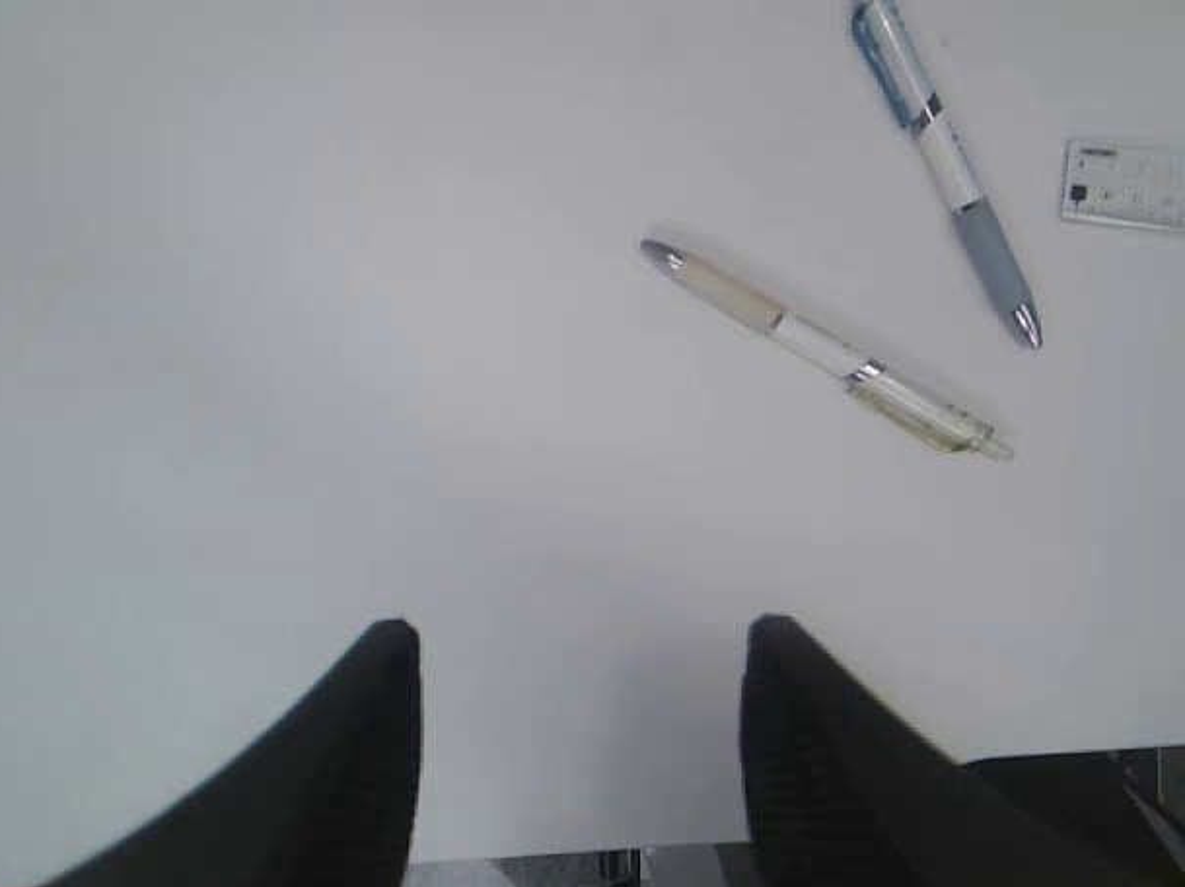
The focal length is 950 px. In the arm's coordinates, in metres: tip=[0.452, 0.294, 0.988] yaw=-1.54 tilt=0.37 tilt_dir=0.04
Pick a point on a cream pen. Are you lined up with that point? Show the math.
Cream pen: pixel (827, 349)
Spot straight below the gripper: (574, 523)
Error right in the picture ≈ 0.087 m
Error up in the picture ≈ 0.061 m
Picture right, in the arm's axes = (cos(yaw), sin(yaw)) = (cos(-1.54), sin(-1.54)) = (0.031, -1.000)
Picture up, in the arm's axes = (-sin(yaw), cos(yaw)) = (1.000, 0.031)
Move = error right * picture right + error up * picture up = 0.087 * (0.031, -1.000) + 0.061 * (1.000, 0.031) = (0.064, -0.085) m
New position = tip + move = (0.452, 0.294) + (0.064, -0.085) = (0.516, 0.209) m
Length of the move = sqrt(0.064^2 + (-0.085)^2) = 0.106 m
Lined up (within 0.02 m)? 0.106 >= 0.02, so no
